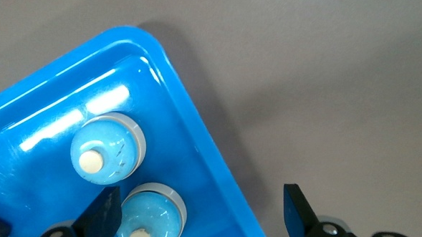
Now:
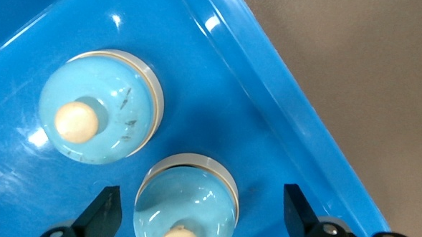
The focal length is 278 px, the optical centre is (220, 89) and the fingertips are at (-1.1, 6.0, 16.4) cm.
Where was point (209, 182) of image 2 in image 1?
[166, 205]
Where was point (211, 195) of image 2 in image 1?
[166, 213]
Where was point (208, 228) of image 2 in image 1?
[159, 233]
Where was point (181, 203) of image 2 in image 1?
[146, 215]
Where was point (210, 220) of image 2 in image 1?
[161, 228]
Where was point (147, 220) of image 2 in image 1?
[124, 222]
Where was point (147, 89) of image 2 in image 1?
[134, 144]
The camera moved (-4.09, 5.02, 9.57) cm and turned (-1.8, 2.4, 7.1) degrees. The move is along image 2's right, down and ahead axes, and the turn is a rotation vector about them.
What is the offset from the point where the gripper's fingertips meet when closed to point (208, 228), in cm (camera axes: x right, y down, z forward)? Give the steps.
In image 1: (159, 233)
Lens distortion: small
Without the rotation = (159, 233) rotated by (1.8, -2.4, -7.1) degrees = (165, 230)
Disparity in x = 165 - 208 = -43 px
Pixels from centre = 165 - 220 = -55 px
Depth = (focal length * move right - pixels from centre * move ahead) / disparity = (278 * (-4.09) - (-55) * 9.57) / (-43) = (-1137.02 - (-526.35)) / (-43) = -610.67 / (-43) = 14.2 cm
Right of the camera = (x - centre x) * depth / focal length = (208 - 220) * 14.2 / 278 = -0.6 cm
Down from the camera = (y - centre y) * depth / focal length = (228 - 89) * 14.2 / 278 = 7.1 cm
Offset = (right, down, depth) - fingertips = (-0.6, 7.1, 14.2) - (-1.1, 6.0, 16.4) = (0.5, 1.1, -2.2) cm
If I closed now, would that point be between the fingertips? maybe
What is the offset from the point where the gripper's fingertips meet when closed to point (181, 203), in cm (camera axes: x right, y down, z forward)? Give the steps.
In image 1: (146, 215)
Lens distortion: small
Without the rotation = (146, 215) rotated by (1.8, -2.4, -7.1) degrees = (150, 215)
Disparity in x = 150 - 181 = -31 px
Pixels from centre = 150 - 220 = -70 px
Depth = (focal length * move right - pixels from centre * move ahead) / disparity = (278 * (-4.09) - (-70) * 9.57) / (-31) = (-1137.02 - (-669.9)) / (-31) = -467.12 / (-31) = 15.1 cm
Right of the camera = (x - centre x) * depth / focal length = (181 - 220) * 15.1 / 278 = -2.1 cm
Down from the camera = (y - centre y) * depth / focal length = (203 - 89) * 15.1 / 278 = 6.2 cm
Offset = (right, down, depth) - fingertips = (-2.1, 6.2, 15.1) - (-1.1, 6.0, 16.4) = (-1.0, 0.2, -1.3) cm
If I closed now, would that point be between the fingertips? yes
